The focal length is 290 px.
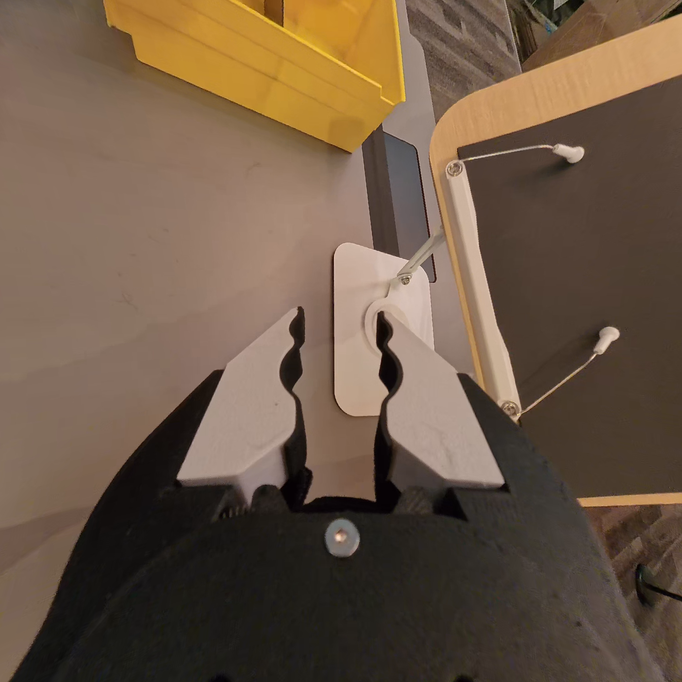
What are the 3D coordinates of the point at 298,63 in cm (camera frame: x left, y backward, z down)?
(4.5, -30.1, -29.2)

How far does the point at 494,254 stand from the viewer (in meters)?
0.230

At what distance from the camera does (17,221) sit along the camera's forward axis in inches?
9.06

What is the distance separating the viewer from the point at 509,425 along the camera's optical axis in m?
0.075

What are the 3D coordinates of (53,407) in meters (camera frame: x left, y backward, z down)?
(0.220, -0.220, 0.051)

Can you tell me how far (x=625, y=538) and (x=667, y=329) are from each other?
9.229 ft

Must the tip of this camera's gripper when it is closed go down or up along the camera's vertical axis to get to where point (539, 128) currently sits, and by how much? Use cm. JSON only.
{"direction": "up", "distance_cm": 15.6}

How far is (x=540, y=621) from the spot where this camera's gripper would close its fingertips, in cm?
12.7

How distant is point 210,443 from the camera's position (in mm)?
70

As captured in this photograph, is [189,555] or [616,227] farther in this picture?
[616,227]

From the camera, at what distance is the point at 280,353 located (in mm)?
101

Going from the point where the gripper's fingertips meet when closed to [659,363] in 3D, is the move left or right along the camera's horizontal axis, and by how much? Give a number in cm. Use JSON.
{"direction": "right", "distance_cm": 21.9}

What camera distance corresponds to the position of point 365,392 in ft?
1.160

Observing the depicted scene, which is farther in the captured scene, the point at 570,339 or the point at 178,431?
the point at 570,339

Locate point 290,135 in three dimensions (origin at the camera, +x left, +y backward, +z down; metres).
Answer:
(0.067, -0.379, -0.272)

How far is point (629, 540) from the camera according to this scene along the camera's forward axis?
1.988 meters

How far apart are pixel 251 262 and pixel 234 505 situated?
0.295 metres

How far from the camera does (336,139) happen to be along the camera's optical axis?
400 millimetres

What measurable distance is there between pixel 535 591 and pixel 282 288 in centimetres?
32.0

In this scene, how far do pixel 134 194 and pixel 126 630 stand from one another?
13.47 inches

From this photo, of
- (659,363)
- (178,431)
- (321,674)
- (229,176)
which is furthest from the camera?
(229,176)

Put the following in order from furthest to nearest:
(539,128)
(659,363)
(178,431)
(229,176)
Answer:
(229,176) > (539,128) > (659,363) > (178,431)

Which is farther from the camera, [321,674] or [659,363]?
[659,363]

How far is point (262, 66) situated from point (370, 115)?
0.135m

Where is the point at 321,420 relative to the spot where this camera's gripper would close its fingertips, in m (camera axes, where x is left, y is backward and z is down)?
(0.022, -0.171, 0.104)

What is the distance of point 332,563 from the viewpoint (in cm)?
4.6

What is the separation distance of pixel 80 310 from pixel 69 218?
0.082 metres
